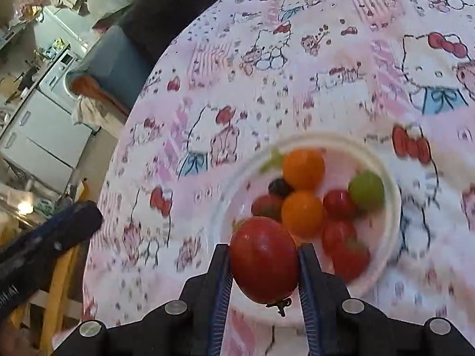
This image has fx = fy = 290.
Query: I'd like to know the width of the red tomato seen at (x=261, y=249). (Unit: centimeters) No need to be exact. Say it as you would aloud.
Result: Three centimetres
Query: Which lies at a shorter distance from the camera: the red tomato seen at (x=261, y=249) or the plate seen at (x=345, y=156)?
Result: The red tomato
